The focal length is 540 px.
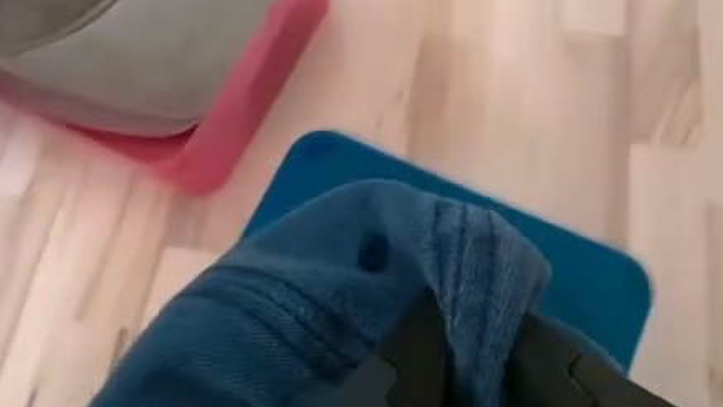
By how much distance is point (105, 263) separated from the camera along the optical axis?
33.6 cm

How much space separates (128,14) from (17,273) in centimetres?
16.9

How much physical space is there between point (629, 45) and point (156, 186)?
0.327m

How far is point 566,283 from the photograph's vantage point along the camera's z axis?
0.816ft

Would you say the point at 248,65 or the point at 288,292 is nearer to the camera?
the point at 288,292

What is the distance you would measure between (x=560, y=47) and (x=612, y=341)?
21.1cm

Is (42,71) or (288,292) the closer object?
(288,292)

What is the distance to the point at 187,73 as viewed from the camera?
1.036ft

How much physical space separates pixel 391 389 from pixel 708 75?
0.377m

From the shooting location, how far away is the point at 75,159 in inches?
14.21

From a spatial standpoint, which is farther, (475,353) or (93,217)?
(93,217)

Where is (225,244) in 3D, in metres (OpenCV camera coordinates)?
(-0.081, 0.025, 0.333)

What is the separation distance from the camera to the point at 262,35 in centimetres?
30.7

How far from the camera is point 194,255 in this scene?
332 mm

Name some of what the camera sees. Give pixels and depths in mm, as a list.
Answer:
- denim hat [361,308]: 110 mm

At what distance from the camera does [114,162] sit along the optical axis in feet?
1.174

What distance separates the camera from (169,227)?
34.0cm

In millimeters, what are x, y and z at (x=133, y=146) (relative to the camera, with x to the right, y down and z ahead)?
(-141, -35, 351)
